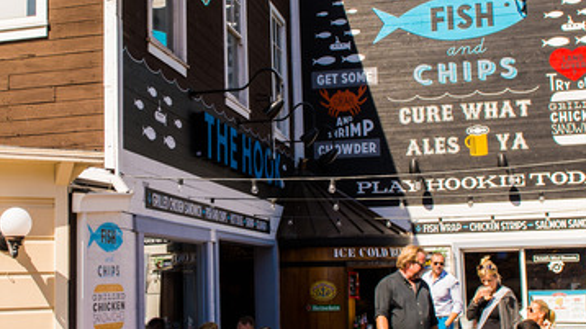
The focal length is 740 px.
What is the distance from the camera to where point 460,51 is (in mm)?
13004

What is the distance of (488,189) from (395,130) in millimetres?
1836

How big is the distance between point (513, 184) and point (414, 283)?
5408mm

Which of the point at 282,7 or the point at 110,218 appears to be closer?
the point at 110,218

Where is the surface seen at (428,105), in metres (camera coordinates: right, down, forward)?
(2.27, -0.97, 12.89)

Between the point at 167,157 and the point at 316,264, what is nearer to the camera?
the point at 167,157

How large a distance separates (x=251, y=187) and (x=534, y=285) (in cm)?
500

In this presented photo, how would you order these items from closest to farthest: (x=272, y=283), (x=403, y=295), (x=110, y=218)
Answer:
(x=110, y=218), (x=403, y=295), (x=272, y=283)

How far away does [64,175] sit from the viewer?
206 inches

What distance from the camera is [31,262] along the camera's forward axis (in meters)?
5.16

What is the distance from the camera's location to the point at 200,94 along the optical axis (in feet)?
27.9

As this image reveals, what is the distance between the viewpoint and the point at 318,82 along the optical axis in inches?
519

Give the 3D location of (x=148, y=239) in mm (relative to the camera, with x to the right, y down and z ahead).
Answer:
(-1435, 745, 7228)

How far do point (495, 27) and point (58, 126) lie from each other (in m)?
8.71

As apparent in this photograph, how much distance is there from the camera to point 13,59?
6727mm

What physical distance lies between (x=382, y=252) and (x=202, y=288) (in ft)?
13.0

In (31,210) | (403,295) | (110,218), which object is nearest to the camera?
(31,210)

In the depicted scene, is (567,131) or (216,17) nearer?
(216,17)

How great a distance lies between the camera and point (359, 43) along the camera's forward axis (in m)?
13.2

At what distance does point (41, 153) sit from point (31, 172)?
270 mm

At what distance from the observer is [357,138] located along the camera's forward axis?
13.0m

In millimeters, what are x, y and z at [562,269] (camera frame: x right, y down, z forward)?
(4276, 1687, 12005)

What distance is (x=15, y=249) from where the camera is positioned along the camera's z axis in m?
4.94
